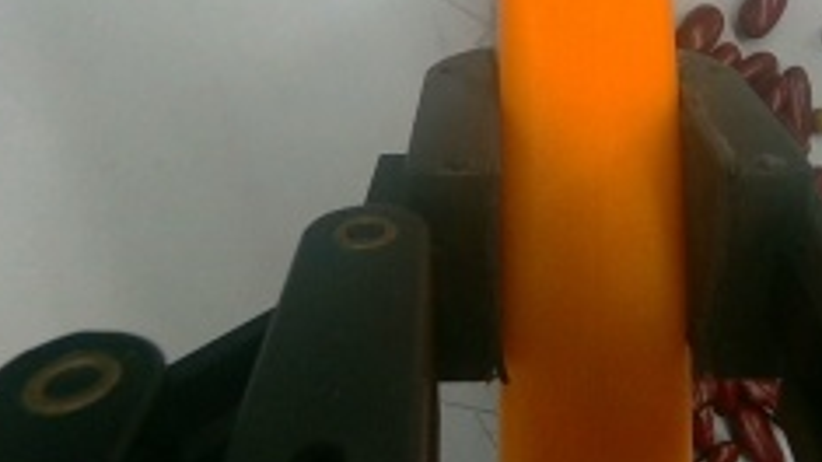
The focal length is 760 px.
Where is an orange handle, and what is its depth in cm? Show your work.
Pixel: (596, 407)
Edges: (501, 122), (676, 122)
Span in the image = 676 - 501 = 175 px
Physical span ~ 2.0 cm
Depth = focal length * physical span / span in the image = 760 * 2.0 / 175 = 8.7 cm
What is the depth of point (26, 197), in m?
0.161
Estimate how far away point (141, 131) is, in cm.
16.3
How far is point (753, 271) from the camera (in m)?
0.078
